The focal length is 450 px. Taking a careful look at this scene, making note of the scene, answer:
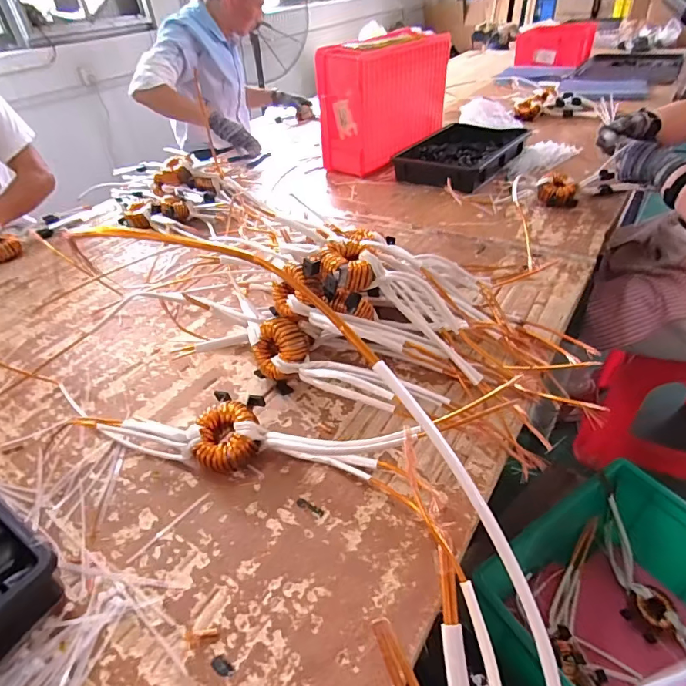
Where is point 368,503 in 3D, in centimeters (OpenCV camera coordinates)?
(2.6, 16.6, 46.3)

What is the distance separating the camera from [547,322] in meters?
0.664

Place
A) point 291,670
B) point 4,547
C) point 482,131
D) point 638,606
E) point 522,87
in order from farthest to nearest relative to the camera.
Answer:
point 522,87
point 482,131
point 638,606
point 4,547
point 291,670

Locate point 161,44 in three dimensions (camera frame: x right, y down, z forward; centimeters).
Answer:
(-50.9, -83.7, 125.8)

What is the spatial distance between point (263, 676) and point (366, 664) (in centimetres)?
8.3

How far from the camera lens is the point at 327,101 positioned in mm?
1112

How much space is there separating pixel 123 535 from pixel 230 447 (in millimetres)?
136

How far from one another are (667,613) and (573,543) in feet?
0.575

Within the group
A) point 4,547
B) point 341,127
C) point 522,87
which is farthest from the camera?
point 522,87

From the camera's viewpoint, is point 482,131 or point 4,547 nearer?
point 4,547

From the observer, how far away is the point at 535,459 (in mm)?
493

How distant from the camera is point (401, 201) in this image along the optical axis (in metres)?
1.060

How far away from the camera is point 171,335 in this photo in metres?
0.727

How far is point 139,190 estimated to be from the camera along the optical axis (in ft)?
3.629

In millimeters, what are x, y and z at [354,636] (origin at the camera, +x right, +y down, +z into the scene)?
(10, 243, 372)

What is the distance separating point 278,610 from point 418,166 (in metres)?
1.009

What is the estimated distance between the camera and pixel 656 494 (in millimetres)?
825

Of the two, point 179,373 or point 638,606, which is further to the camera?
point 638,606

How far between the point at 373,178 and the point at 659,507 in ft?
3.121

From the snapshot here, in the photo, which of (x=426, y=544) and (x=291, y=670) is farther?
(x=426, y=544)

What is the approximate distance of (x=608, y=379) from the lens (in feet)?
3.918

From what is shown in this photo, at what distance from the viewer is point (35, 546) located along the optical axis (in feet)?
1.286

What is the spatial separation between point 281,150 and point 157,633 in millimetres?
1354
